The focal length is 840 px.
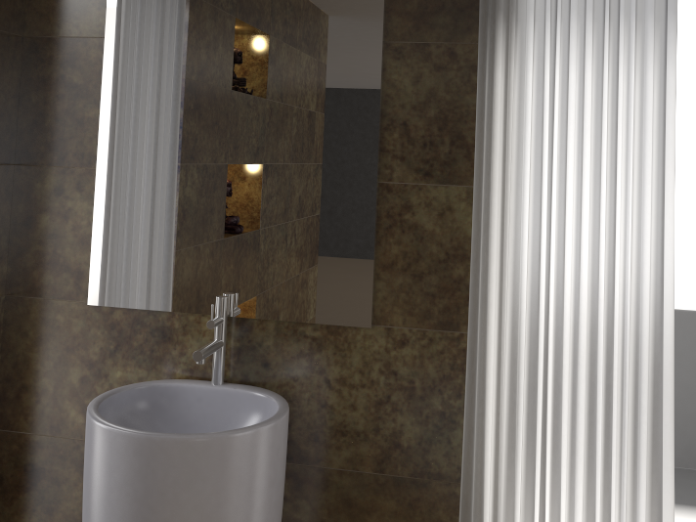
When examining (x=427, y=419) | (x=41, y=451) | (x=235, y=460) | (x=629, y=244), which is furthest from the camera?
(x=41, y=451)

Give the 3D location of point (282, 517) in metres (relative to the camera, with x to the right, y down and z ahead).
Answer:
(-0.16, 0.63, 2.28)

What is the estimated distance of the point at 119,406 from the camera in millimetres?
2149

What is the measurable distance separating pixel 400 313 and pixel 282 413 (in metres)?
0.38

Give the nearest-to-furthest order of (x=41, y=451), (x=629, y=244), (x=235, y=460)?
1. (x=235, y=460)
2. (x=629, y=244)
3. (x=41, y=451)

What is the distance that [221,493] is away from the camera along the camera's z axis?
188 cm

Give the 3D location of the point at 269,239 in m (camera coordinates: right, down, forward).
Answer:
(-0.20, -0.06, 2.20)

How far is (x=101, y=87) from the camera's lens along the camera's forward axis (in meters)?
2.26

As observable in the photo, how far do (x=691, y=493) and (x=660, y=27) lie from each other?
2981 mm

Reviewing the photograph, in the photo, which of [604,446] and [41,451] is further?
[41,451]

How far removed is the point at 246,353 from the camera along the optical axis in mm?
2257

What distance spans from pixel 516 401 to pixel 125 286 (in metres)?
1.04

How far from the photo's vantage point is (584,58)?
198 cm

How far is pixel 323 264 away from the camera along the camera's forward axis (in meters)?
2.18

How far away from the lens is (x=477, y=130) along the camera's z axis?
6.69ft

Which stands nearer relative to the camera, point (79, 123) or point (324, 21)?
point (324, 21)

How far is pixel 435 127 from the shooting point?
2.10 meters

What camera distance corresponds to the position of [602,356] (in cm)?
208

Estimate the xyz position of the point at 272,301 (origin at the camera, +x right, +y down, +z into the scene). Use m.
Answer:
(-0.19, 0.10, 2.22)

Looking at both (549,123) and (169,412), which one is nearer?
(549,123)

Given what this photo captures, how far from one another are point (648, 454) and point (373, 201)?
0.85 m

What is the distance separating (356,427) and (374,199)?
0.56 meters

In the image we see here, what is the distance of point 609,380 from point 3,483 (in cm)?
161
